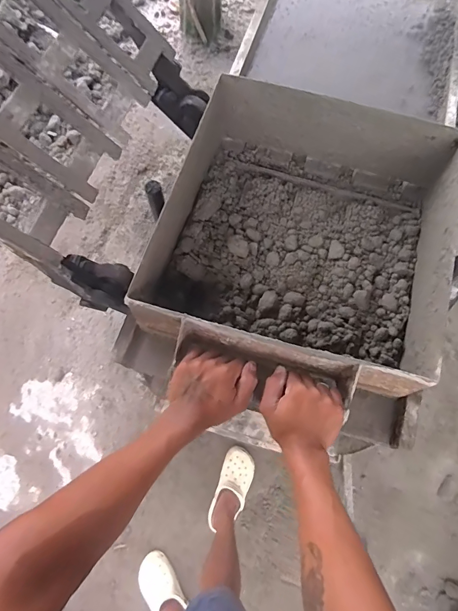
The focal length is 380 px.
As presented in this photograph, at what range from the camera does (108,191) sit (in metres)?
1.832

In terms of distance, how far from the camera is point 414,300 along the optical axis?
0.667 metres

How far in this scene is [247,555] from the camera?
4.196 feet

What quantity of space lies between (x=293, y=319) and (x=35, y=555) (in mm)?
479

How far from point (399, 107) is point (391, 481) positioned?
1.229 m

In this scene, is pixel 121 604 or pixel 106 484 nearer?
pixel 106 484

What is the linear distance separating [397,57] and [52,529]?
1.198 metres

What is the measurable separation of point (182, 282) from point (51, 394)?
1037 mm

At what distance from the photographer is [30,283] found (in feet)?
5.398

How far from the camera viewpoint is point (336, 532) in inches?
14.99

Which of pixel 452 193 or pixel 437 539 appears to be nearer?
pixel 452 193

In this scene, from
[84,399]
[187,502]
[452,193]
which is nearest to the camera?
[452,193]

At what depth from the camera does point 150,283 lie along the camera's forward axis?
65.4 centimetres

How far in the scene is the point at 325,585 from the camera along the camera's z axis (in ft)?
1.111

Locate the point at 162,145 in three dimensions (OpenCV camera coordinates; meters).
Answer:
(-0.347, -0.824, 2.007)

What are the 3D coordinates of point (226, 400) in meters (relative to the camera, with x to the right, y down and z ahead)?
(-0.004, 0.128, 0.503)

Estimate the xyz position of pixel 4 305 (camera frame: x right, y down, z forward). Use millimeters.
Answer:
(-952, 5, 1623)

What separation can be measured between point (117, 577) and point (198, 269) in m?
1.166

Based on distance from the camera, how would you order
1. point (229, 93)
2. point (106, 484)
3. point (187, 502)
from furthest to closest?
point (187, 502)
point (229, 93)
point (106, 484)

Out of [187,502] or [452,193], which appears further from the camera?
[187,502]

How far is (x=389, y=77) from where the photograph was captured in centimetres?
95.4

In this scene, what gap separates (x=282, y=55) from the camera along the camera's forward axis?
971mm

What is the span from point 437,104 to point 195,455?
1.268 metres
